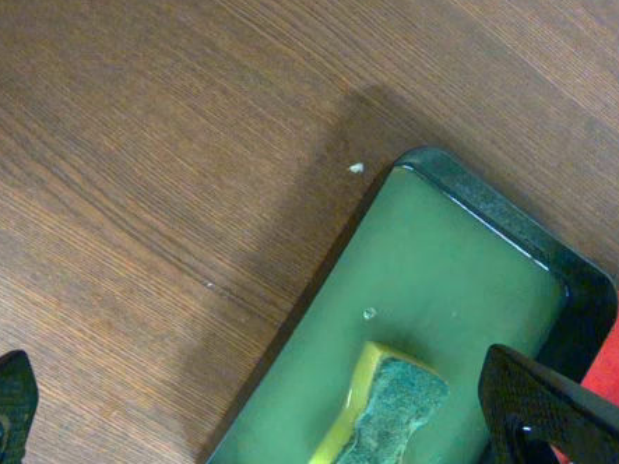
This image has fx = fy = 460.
left or right from the jaws to the sponge:
right
the sponge approach depth from fingertips:
14.0 cm
the sponge vertical alignment error from the gripper's centerline, hand camera:
down: 15.8 cm
